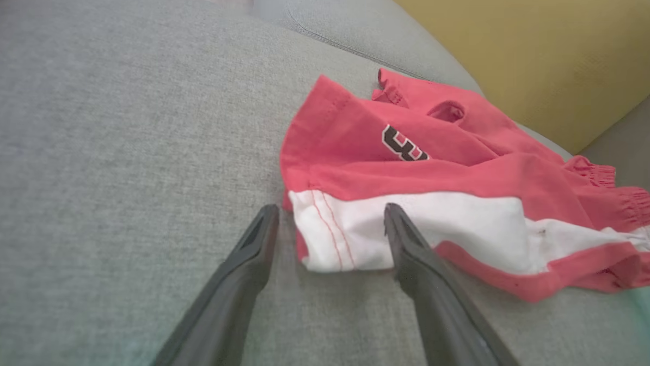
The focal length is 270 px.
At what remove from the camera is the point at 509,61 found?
67.5 centimetres

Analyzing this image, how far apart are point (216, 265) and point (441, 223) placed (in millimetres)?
94

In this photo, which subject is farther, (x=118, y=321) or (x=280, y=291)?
(x=280, y=291)

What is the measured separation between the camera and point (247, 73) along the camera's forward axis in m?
0.177

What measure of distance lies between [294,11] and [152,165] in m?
0.501

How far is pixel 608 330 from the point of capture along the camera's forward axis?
17.0 centimetres

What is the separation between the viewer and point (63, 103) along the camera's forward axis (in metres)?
0.106

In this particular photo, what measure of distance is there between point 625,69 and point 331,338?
2.848ft

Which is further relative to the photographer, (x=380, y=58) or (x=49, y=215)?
(x=380, y=58)

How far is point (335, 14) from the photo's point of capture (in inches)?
20.92

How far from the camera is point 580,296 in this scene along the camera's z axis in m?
0.178

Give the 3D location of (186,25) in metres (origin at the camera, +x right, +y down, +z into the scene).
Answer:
(-0.099, -0.113, 0.193)

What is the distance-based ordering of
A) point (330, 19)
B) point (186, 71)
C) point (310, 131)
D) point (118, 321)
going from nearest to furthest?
point (118, 321) → point (310, 131) → point (186, 71) → point (330, 19)

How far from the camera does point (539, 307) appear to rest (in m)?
0.150

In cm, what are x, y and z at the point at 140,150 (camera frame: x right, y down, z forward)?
(-7.4, -1.3, 10.7)

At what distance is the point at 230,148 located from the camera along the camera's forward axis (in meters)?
0.127

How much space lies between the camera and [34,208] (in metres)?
0.080

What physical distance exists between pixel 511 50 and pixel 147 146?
86.0 cm

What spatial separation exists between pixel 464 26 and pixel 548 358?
968 millimetres

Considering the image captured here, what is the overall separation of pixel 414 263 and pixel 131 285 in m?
0.085

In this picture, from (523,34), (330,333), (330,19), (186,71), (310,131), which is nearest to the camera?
(330,333)

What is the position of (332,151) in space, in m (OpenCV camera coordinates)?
(0.004, -0.016, 0.134)

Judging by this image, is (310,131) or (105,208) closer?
(105,208)
